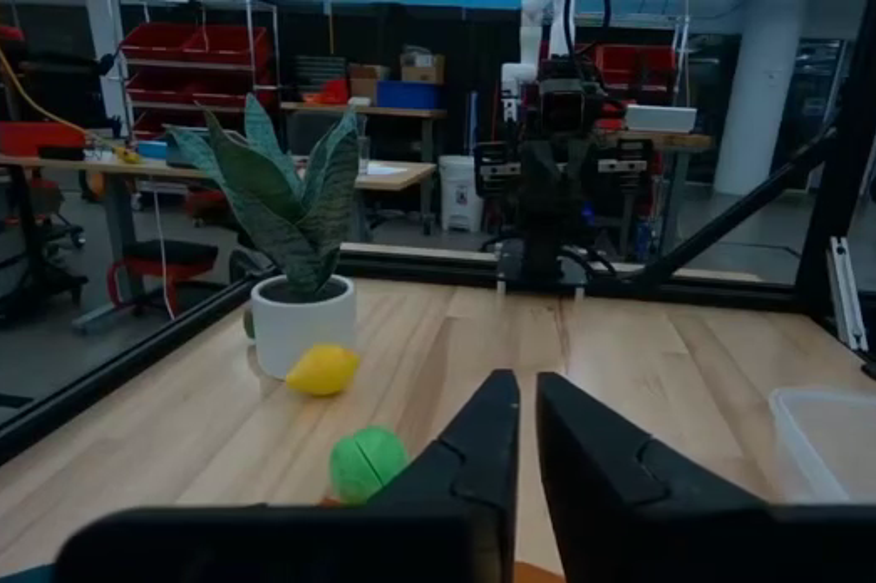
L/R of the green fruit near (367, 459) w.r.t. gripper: left
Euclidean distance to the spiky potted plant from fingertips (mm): 385
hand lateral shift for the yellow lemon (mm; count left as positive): 140
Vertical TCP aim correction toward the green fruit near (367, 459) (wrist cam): down
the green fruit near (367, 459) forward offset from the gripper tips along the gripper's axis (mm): 179
